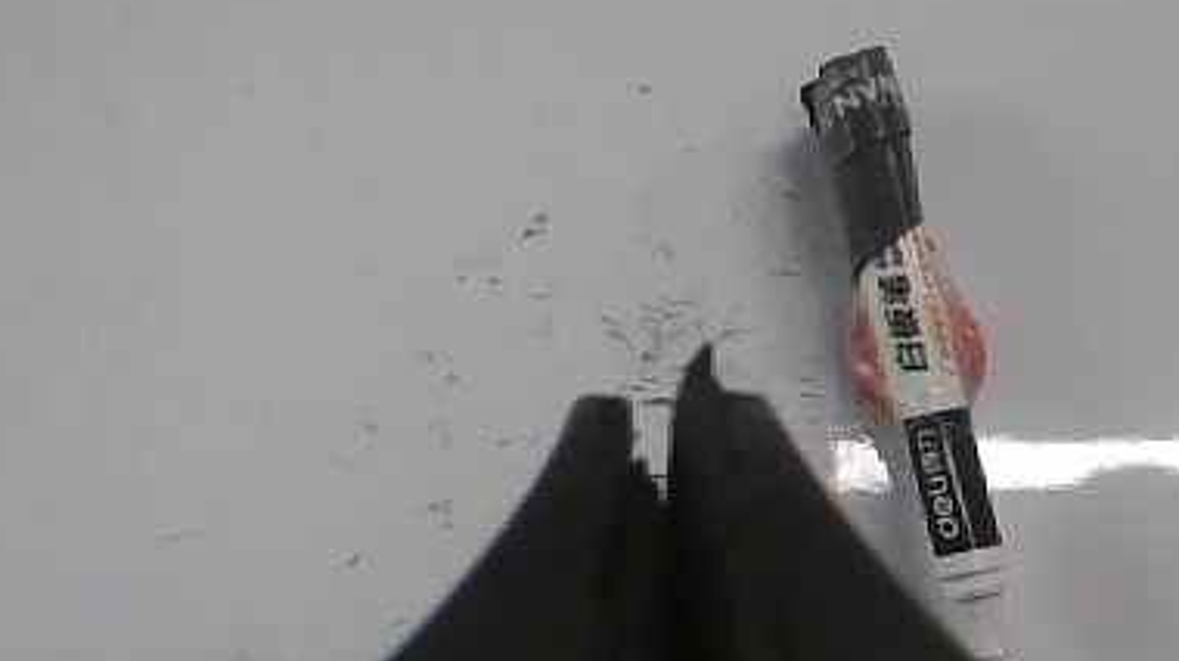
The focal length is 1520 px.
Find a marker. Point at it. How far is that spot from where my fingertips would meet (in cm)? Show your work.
Where the fingertips would meet: pixel (673, 598), depth: about 11.6 cm
Marker: pixel (913, 342), depth: about 31.7 cm
Ahead = object depth - fingertip depth = 31.7 - 11.6 = 20.1 cm
Right of the fingertips: about 4.9 cm
Down from the fingertips: about 0.4 cm
Straight-line distance = sqrt(ahead^2 + right^2 + down^2) = sqrt(20.1^2 + 4.9^2 + 0.4^2) = 20.7 cm
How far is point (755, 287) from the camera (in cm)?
34.7
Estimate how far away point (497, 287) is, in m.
0.349
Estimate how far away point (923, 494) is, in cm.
31.1
